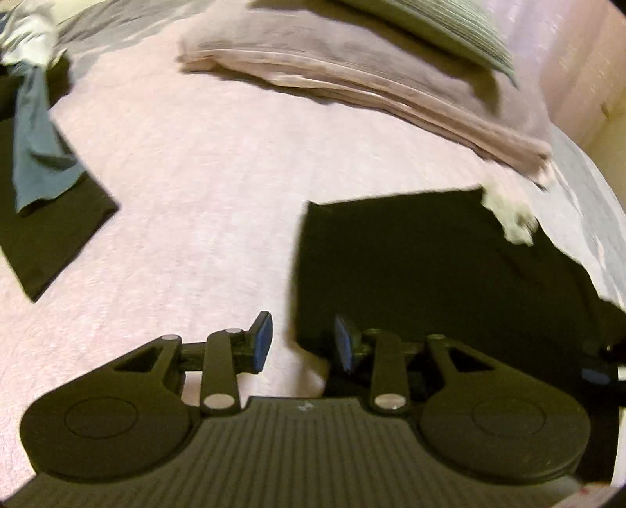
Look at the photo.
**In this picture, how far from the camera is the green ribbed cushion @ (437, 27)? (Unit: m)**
0.299 m

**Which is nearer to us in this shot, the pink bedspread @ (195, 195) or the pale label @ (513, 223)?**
the pink bedspread

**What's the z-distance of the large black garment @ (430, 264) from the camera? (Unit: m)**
0.255 m

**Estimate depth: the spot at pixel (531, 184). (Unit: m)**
0.433 m

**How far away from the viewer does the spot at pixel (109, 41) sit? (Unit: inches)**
17.6 in

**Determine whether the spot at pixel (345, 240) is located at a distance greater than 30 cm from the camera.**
no

